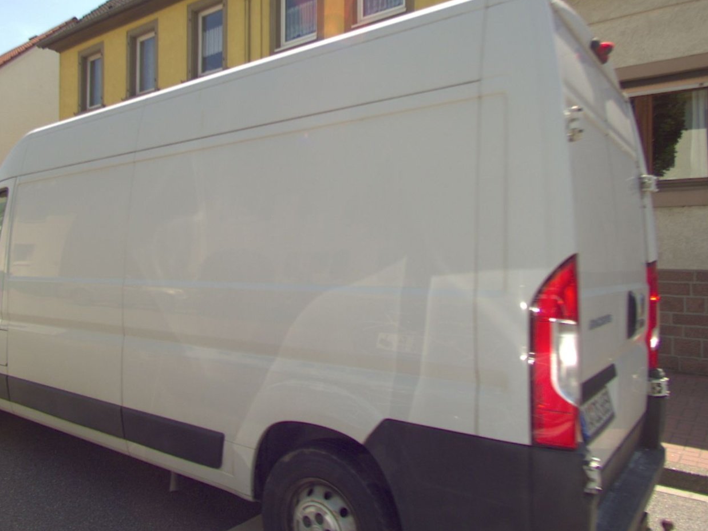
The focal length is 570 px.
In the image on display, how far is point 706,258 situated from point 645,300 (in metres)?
0.18

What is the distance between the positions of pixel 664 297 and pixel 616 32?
0.79m

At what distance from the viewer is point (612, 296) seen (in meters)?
1.79

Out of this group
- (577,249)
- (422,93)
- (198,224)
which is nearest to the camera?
(577,249)

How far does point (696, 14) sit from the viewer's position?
68.1 inches

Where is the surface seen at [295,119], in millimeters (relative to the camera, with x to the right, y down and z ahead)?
(-264, -633, 2497)

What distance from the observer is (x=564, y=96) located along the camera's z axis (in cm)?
191

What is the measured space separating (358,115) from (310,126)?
25cm

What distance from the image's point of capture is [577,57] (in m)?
1.89

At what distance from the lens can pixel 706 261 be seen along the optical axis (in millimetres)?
1682

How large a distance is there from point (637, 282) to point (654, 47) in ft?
2.19

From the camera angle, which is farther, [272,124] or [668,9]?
[272,124]

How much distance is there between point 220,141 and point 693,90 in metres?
1.90

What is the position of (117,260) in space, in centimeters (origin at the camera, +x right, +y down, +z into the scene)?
(-135, -2, 310)

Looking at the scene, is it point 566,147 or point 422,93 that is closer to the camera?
point 566,147

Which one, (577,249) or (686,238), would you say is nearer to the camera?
(686,238)

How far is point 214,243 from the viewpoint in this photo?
270cm

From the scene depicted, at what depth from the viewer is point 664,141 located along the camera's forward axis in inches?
69.3

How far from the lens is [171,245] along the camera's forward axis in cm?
285

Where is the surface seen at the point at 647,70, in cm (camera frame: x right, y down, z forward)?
(85, -56, 179)

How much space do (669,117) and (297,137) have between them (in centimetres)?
136

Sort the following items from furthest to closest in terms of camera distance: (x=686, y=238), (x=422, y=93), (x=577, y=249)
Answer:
(x=422, y=93) > (x=577, y=249) > (x=686, y=238)

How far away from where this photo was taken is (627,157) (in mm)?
1803
